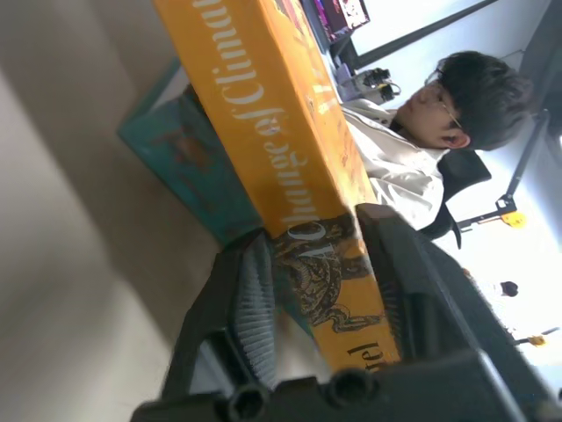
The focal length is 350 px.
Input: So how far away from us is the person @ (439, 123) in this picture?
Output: 813 mm, roughly.
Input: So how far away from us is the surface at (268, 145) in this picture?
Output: 96 mm, roughly.
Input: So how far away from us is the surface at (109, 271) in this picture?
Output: 107 mm, roughly.
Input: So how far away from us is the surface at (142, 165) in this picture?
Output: 131 mm, roughly.
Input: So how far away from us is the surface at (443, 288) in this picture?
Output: 66 mm, roughly.
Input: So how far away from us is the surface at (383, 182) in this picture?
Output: 771 mm, roughly.
